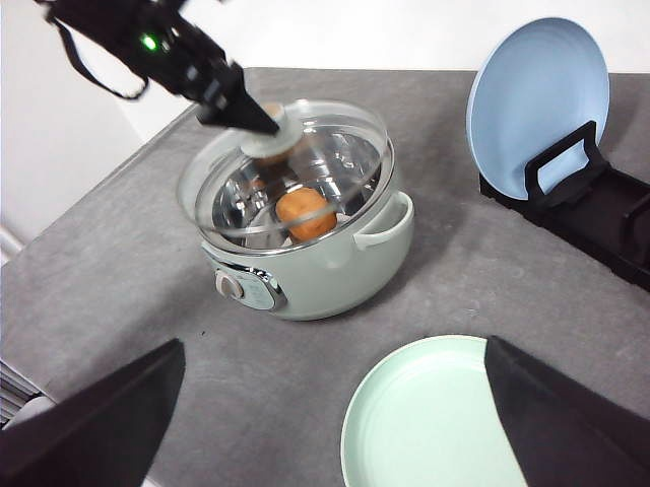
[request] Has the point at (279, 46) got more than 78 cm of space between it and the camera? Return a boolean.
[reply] true
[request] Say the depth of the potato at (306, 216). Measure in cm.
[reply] 52.1 cm
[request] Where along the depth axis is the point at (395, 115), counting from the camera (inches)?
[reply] 31.2 in
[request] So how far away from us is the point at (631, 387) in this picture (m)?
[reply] 0.401 m
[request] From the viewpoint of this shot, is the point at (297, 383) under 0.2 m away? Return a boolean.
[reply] false
